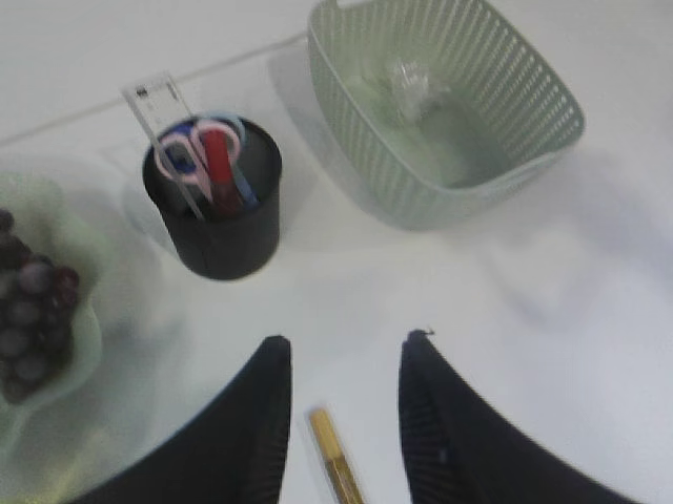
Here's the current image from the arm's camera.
Aligning with the gold pen. Lateral correction? Vertical correction (cm)?
Slide 0.5 centimeters to the left and 18.3 centimeters down.

